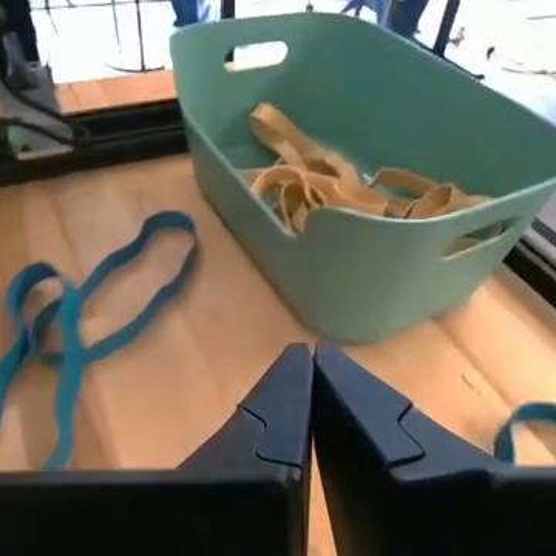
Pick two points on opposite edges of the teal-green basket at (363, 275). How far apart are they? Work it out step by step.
Actual span ≈ 29.0 cm
Edges: (184, 29), (488, 272)
Span in the image = √((488 − 184)² + (272 − 29)²) = 389 px
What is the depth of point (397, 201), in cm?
41.0
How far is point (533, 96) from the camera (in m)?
2.76
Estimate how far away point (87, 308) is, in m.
0.34
